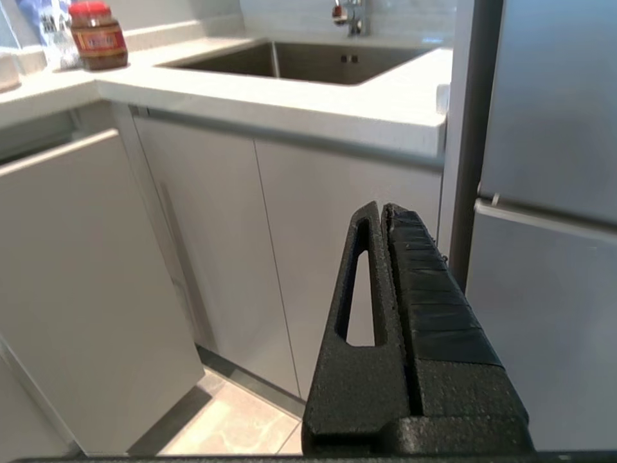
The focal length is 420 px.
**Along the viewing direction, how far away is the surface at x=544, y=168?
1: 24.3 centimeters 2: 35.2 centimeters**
2

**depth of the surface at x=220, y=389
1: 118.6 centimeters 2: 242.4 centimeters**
1

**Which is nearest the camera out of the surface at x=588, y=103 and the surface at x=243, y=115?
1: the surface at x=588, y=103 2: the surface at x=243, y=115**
1

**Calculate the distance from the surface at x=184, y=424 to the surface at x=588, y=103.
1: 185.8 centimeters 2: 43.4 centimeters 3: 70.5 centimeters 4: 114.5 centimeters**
4

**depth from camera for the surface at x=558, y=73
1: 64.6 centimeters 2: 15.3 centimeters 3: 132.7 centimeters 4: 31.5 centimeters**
4

